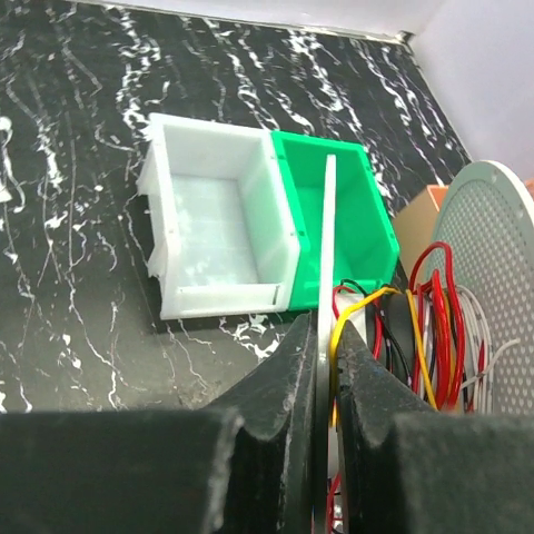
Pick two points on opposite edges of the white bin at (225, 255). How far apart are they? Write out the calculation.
Physical size ≈ 18.4 cm
Opposite edges: (211, 123), (225, 313)
Size in the image = √((225 − 211)² + (313 − 123)²) = 191 px
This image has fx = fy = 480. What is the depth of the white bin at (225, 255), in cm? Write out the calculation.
Depth = focal length × physical size / size in the image = 480 × 18.4 / 191 = 46.2 cm
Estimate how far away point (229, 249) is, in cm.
50.0
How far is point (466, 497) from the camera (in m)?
0.030
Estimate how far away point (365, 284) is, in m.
0.518
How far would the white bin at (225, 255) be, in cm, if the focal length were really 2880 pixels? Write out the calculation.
Depth = focal length × physical size / size in the image = 2880 × 18.4 / 191 = 277.4 cm
